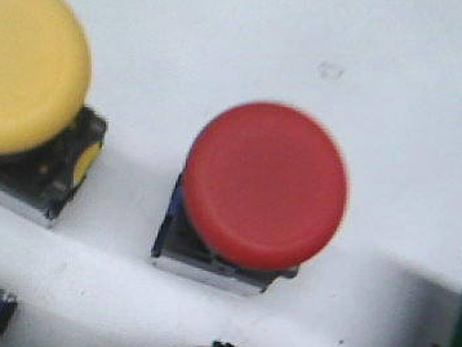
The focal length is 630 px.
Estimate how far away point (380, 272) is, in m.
0.232
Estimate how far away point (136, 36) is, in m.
0.216
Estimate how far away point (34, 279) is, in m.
0.193
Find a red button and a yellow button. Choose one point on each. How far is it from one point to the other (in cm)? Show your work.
Red button: at (263, 190), depth ≈ 14.3 cm
Yellow button: at (0, 57), depth ≈ 12.8 cm
Gap in the image plane ≈ 5.7 cm
Depth gap = 14.3 - 12.8 = 1.5 cm
Distance = sqrt(gap in the image plane^2 + depth gap^2) = sqrt(5.7^2 + 1.5^2) = 5.9 cm
